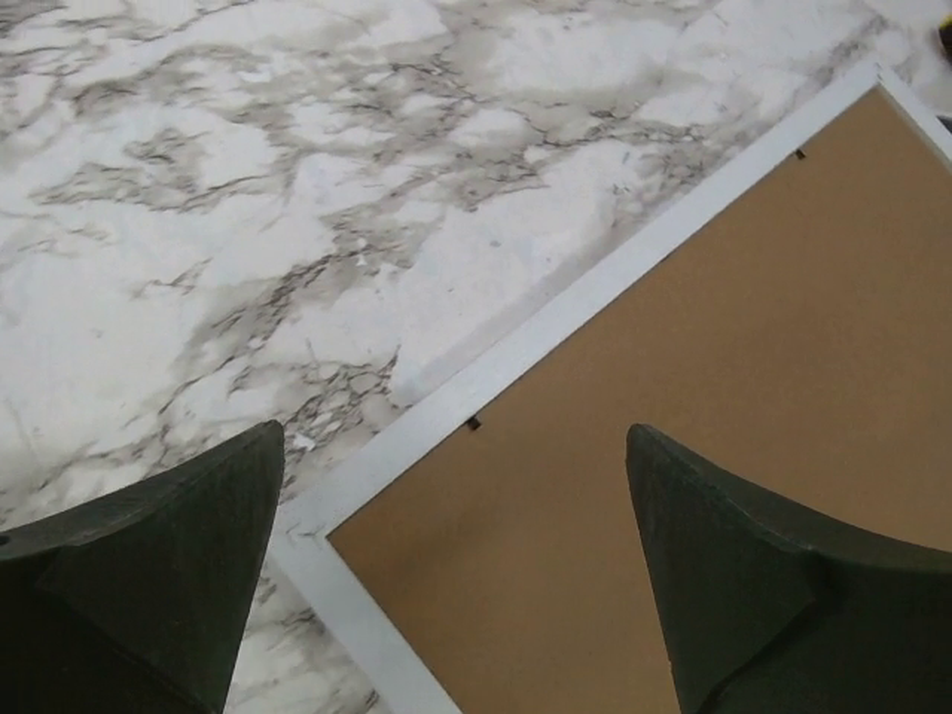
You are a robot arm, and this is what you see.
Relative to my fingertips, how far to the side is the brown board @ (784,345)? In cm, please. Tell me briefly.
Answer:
15.9cm right.
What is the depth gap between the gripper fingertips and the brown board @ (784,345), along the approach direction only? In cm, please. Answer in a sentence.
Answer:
It's 11.2cm.
